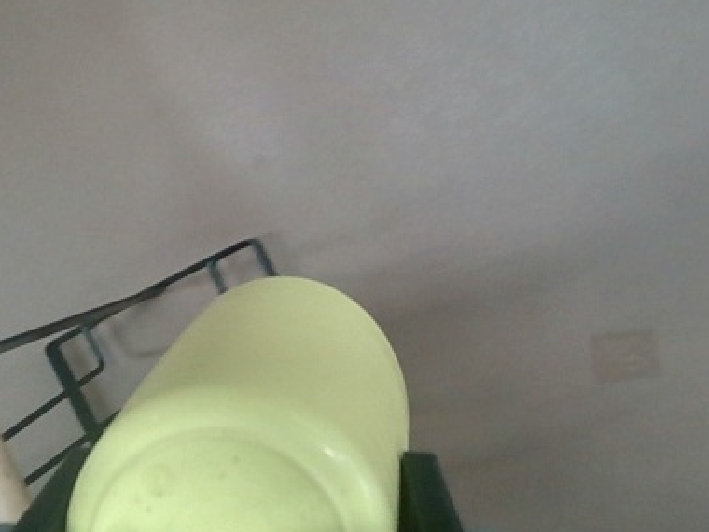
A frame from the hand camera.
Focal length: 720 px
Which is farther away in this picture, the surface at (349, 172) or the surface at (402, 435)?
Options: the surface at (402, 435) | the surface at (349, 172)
the surface at (349, 172)
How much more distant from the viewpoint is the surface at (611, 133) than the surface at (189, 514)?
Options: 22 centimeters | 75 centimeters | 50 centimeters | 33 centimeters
22 centimeters
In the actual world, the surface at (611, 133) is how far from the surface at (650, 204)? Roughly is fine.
4 centimeters
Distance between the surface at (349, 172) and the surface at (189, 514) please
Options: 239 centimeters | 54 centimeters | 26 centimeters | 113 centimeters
26 centimeters
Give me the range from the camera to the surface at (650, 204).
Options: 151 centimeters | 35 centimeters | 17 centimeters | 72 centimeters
35 centimeters
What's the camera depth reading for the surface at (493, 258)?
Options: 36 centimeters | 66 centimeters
36 centimeters
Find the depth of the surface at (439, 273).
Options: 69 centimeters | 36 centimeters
36 centimeters
